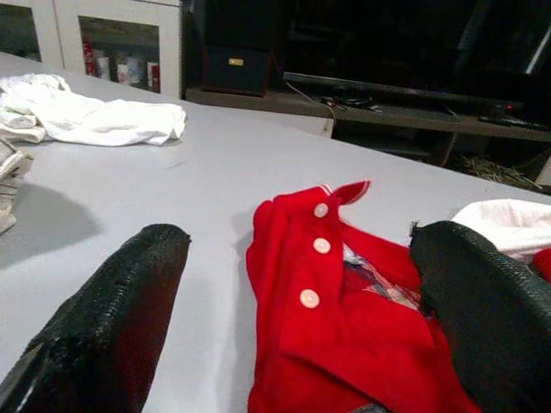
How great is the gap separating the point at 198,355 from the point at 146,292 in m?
0.16

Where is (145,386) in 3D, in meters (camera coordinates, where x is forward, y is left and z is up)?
(0.074, 0.027, -0.039)

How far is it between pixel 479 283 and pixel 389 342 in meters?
0.13

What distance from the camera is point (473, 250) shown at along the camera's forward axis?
0.256 ft

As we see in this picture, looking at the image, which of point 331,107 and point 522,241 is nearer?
point 522,241

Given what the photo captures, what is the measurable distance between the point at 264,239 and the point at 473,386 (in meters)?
0.21

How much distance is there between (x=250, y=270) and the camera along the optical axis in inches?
10.67

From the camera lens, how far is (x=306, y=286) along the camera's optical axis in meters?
0.21

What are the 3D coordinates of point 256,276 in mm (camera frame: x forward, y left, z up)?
(256, 12, -55)

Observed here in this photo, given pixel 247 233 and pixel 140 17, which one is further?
pixel 140 17

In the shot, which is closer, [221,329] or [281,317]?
[281,317]

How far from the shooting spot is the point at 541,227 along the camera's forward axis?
360 mm

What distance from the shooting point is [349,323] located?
199mm

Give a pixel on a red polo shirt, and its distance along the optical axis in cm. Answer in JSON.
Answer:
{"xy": [343, 327], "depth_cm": 19.4}

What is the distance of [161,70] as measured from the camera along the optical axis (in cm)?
116.3

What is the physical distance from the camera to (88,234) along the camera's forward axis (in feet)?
0.97

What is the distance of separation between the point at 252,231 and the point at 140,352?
0.27 metres

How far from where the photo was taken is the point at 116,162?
43.4cm
